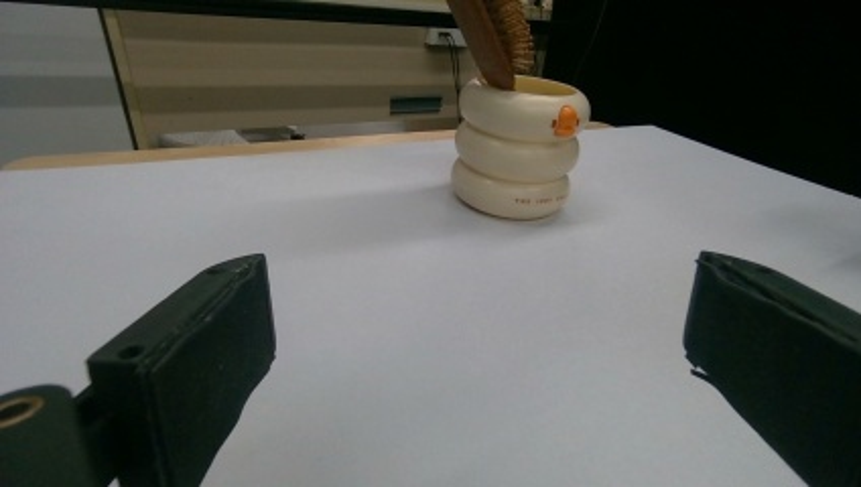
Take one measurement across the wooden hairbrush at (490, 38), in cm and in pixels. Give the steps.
Actual size ~ 4.0 cm
Edges: (470, 49), (524, 22)
Size in pixels = sqrt((524 - 470)**2 + (49 - 22)**2) = 60 px
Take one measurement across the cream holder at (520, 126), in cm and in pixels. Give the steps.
Actual size ~ 9.7 cm
Edges: (455, 140), (578, 154)
Size in pixels = sqrt((578 - 455)**2 + (154 - 140)**2) = 124 px
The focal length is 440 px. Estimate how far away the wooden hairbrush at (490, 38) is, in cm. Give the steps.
Distance = focal length * actual size / size in pixels = 440 * 4.0 / 60 = 29.3 cm
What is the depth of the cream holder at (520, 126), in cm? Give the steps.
Distance = focal length * actual size / size in pixels = 440 * 9.7 / 124 = 34.4 cm
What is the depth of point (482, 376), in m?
0.21
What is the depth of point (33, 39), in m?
1.04
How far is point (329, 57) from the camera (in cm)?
140.9
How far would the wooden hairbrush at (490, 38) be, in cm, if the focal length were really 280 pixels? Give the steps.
Distance = focal length * actual size / size in pixels = 280 * 4.0 / 60 = 18.7 cm
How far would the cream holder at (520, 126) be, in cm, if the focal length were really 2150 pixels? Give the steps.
Distance = focal length * actual size / size in pixels = 2150 * 9.7 / 124 = 168.2 cm
